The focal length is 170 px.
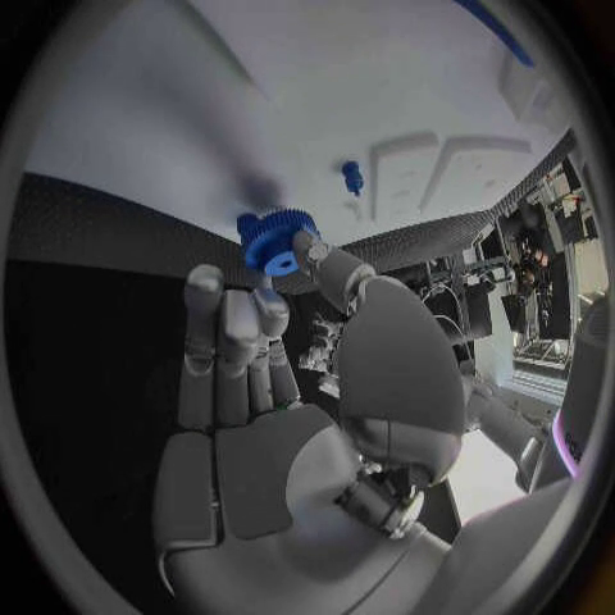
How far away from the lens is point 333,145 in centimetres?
9.5

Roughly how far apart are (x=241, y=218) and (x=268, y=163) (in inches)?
2.35

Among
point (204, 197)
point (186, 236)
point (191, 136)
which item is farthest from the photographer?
point (186, 236)

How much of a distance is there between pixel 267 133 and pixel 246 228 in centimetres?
7.5

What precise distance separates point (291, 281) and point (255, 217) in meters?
0.326

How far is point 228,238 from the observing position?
0.606ft

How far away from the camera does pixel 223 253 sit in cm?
22.1

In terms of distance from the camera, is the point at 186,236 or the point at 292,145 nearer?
the point at 292,145

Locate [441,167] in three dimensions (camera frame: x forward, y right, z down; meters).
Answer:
(0.102, 0.121, -0.098)

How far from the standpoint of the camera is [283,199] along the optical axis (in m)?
0.143

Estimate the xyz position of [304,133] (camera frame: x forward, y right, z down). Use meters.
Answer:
(0.084, 0.001, -0.084)

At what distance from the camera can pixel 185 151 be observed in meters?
0.071

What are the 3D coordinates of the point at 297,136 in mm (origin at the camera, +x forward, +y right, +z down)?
(85, -3, -83)

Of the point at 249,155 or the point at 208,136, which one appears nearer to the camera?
the point at 208,136

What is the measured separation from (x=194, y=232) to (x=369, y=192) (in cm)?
18.3

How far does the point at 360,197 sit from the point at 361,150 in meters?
0.059

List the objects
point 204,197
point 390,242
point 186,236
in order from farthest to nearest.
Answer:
point 390,242 → point 186,236 → point 204,197

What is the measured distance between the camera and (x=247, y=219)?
0.147m

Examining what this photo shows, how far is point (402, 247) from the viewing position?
35.1 centimetres

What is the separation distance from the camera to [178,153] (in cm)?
7.0

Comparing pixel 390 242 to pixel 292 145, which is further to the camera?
pixel 390 242

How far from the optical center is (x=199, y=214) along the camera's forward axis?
0.423 ft
